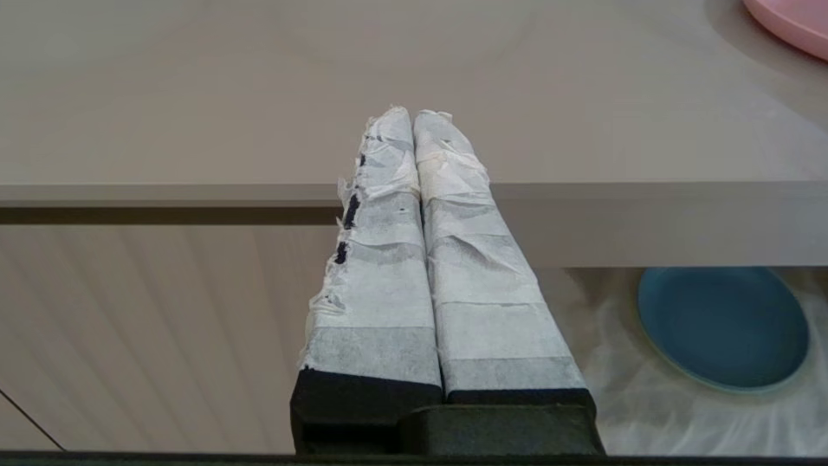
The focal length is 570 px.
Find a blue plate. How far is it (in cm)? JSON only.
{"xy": [723, 320], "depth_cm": 71.3}
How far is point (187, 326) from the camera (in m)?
0.423
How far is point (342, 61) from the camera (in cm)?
41.9
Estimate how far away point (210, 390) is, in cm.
50.0
